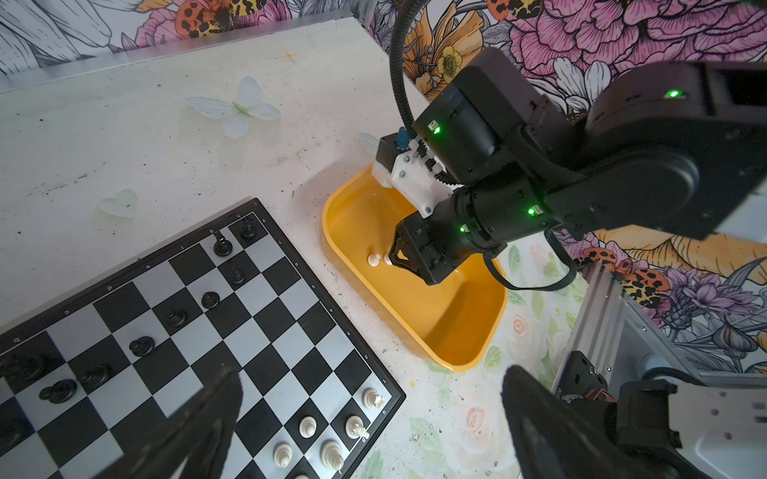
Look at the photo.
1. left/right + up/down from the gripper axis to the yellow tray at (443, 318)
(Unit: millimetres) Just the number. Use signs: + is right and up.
+101, -185
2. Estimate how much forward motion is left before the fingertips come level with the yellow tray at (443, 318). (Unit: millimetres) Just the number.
224
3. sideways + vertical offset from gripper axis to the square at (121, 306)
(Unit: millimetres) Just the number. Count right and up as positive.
-232, -84
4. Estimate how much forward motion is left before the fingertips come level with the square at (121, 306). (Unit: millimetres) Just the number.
135
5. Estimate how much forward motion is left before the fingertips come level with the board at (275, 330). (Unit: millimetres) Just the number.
152
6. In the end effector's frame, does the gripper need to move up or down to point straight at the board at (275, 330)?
down
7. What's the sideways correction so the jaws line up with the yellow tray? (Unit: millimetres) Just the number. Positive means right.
+101
